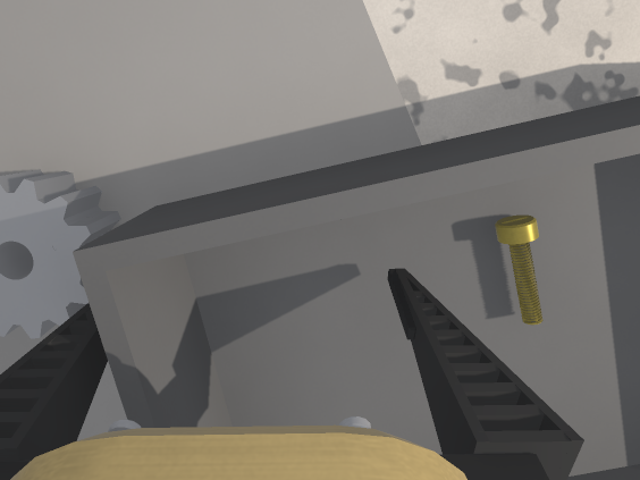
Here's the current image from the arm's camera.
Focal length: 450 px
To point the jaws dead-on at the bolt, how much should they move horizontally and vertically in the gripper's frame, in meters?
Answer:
right by 0.078 m, up by 0.004 m
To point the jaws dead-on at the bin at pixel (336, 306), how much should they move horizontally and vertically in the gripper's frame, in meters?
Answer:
right by 0.023 m, down by 0.016 m
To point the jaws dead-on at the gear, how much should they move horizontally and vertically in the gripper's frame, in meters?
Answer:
left by 0.076 m, up by 0.004 m
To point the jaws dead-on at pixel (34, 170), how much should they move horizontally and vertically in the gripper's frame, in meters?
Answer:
left by 0.073 m, up by 0.026 m
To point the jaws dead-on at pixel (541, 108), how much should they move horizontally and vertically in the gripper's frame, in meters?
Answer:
right by 0.085 m, up by 0.044 m
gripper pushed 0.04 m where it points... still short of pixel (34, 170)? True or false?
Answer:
false
